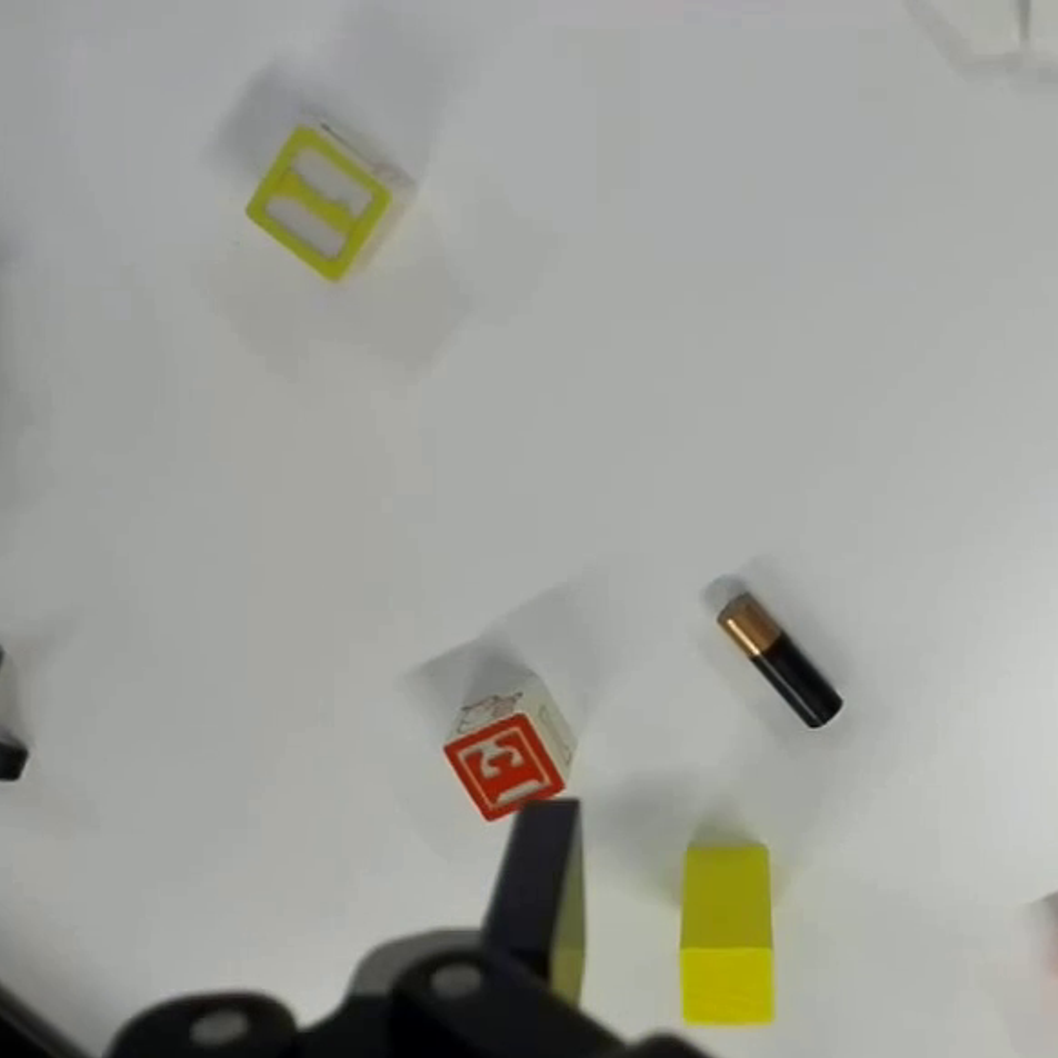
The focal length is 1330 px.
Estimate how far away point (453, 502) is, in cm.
40.4
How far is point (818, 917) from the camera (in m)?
0.461
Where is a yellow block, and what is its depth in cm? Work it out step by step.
Position in the image: (728, 875)
Edge pixels: (682, 935), (771, 935)
Size in pixels = 771 − 682 = 89 px
Physical size ≈ 2.7 cm
Distance from the camera = focal length × physical size ÷ size in pixels = 1330 × 2.7 ÷ 89 = 40.3 cm
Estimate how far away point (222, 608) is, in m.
0.421
